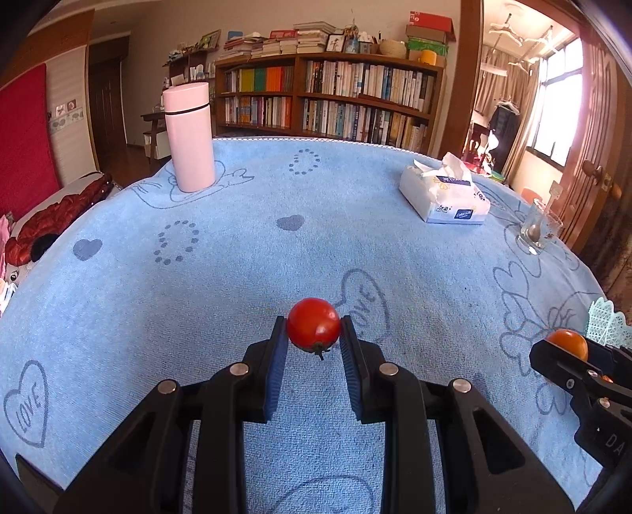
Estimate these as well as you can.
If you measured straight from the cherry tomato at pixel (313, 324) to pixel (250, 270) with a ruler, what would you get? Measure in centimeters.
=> 11.9 centimeters
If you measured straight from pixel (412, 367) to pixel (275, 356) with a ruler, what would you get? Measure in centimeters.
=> 12.0 centimeters
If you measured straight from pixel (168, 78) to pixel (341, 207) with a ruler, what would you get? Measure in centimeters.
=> 290.6 centimeters
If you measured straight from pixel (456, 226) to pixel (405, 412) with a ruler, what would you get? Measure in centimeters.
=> 31.5 centimeters
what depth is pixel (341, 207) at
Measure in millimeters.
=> 300 millimeters
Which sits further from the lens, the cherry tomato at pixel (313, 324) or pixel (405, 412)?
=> The cherry tomato at pixel (313, 324)
